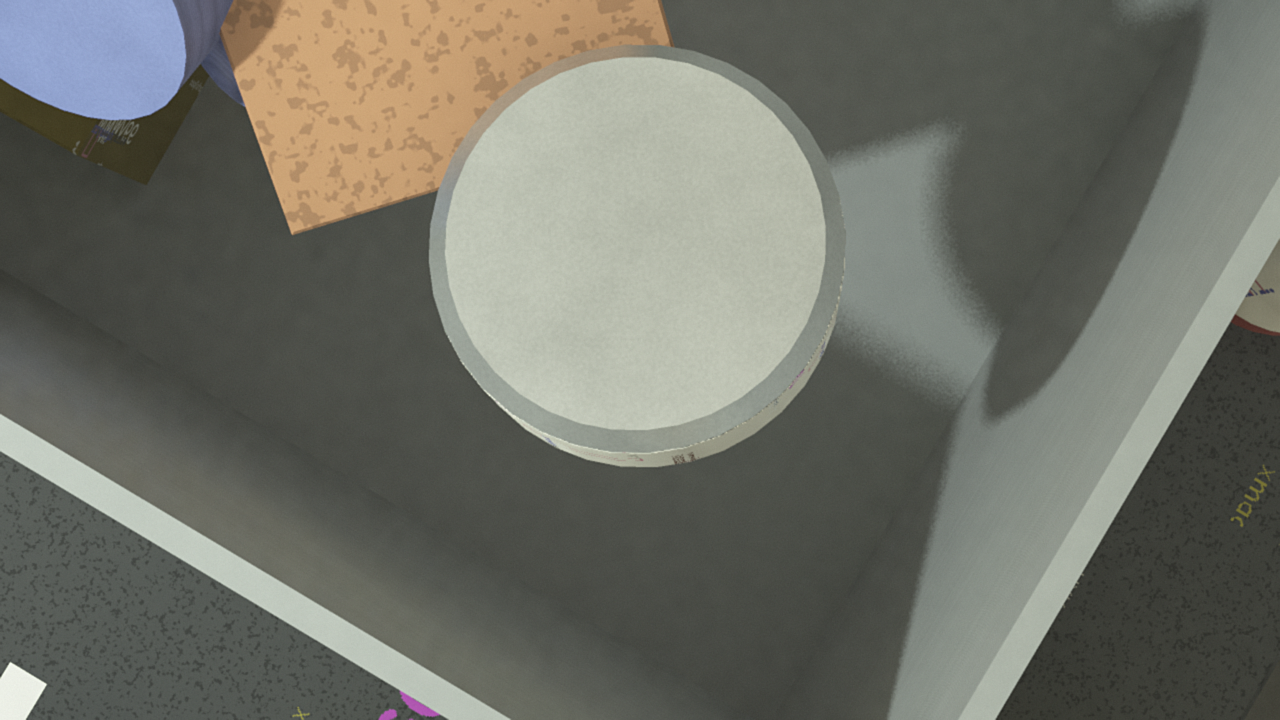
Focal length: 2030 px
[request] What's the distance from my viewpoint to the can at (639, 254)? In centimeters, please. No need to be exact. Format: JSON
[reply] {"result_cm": 41}
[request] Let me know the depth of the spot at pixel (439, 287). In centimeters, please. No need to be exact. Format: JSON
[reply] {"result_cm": 41}
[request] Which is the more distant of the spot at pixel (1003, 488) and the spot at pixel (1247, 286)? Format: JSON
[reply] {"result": "spot at pixel (1003, 488)"}
